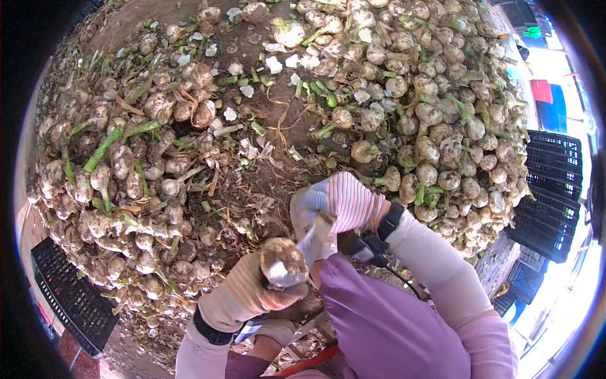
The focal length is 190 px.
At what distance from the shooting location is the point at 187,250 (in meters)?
0.334

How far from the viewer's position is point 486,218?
1.124ft

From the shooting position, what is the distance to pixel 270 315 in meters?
0.474

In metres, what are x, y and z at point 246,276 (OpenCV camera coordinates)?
(-0.070, 0.087, 0.194)

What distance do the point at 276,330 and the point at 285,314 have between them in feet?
0.197

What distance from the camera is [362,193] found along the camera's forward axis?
28.3 centimetres

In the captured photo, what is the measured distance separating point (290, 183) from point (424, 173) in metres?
0.295

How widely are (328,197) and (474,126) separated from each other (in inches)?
14.08

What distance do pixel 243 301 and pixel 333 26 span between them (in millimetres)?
501

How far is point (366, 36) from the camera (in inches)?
11.20

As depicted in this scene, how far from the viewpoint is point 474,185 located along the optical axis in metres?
0.322

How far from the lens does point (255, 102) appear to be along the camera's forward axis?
361 millimetres

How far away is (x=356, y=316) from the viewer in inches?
7.80

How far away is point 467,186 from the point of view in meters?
0.329

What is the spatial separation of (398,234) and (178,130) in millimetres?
466

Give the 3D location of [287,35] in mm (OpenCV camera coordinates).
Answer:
(-46, -333, 294)

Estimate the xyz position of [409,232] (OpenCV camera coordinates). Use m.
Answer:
(0.149, 0.052, 0.258)

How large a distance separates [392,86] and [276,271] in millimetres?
401
